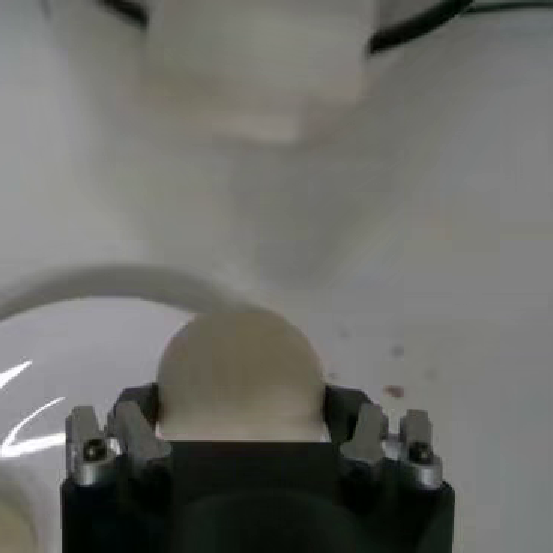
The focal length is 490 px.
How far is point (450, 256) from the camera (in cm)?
38.3
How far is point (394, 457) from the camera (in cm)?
16.0
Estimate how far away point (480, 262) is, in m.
0.39
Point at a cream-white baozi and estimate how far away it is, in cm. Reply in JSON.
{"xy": [238, 374], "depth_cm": 22.2}
